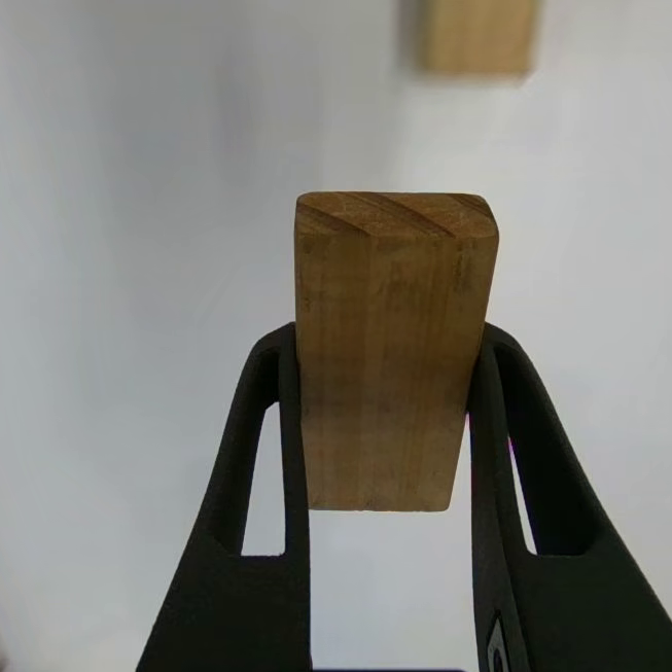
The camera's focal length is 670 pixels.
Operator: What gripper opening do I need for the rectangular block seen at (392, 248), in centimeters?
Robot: ~3.3 cm
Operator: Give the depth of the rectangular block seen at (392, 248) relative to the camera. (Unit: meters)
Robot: ~0.112 m
